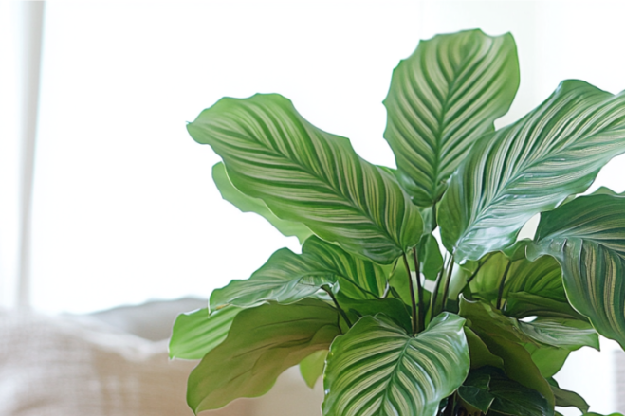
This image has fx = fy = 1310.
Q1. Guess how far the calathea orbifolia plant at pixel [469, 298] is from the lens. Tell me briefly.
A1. Approximately 123 cm.

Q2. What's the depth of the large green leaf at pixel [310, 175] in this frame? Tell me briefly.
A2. 119 cm, roughly.

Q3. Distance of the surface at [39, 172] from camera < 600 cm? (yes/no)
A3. yes

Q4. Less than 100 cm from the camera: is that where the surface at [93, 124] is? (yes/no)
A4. no

